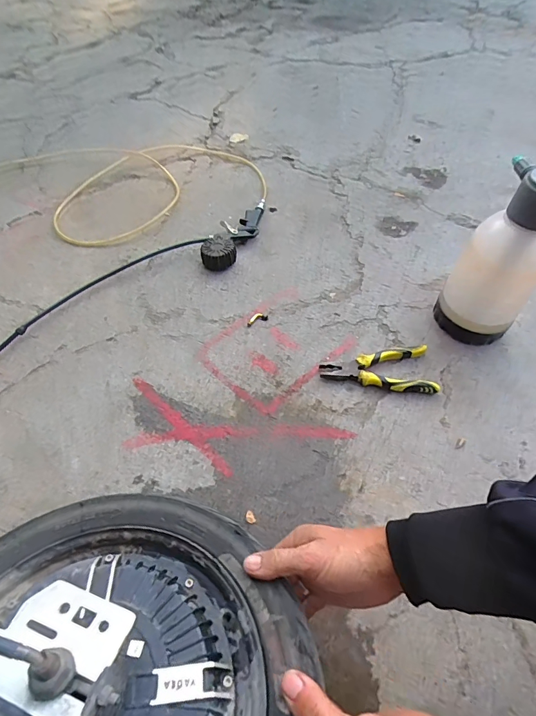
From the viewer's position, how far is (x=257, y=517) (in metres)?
0.545

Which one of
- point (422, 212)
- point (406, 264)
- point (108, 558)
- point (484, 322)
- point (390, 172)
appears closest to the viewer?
point (108, 558)

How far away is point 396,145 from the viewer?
3.749 ft

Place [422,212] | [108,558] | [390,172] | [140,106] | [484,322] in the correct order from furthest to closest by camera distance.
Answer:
1. [140,106]
2. [390,172]
3. [422,212]
4. [484,322]
5. [108,558]

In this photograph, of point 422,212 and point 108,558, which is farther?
point 422,212

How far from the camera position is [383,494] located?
1.847 feet

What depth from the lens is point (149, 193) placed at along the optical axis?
101.0 cm

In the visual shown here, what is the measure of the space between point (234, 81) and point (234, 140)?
41.5cm

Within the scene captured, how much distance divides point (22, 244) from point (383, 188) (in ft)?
2.839

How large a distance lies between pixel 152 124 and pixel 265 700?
1404 mm

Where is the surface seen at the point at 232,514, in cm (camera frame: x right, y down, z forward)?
(-4.9, 21.4, 54.9)

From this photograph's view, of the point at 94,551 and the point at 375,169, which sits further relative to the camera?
the point at 375,169

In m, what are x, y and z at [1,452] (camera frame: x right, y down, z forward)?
(-0.401, 0.142, 0.603)

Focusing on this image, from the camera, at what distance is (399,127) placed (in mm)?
1188

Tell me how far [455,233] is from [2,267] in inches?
38.69

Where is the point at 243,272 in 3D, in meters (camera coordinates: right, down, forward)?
(-0.051, -0.177, 0.831)

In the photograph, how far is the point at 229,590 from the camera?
1.173ft

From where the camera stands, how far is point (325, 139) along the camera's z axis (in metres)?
1.149

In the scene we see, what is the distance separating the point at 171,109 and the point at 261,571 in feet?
4.541

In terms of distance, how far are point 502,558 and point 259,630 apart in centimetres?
19.7

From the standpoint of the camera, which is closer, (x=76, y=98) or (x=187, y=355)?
(x=187, y=355)

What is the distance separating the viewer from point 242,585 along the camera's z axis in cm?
35.6

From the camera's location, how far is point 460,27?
1.774m
